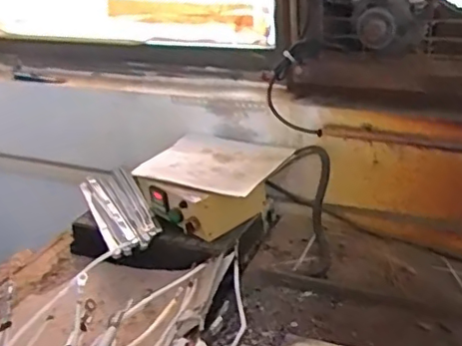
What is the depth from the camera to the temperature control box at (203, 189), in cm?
111.5
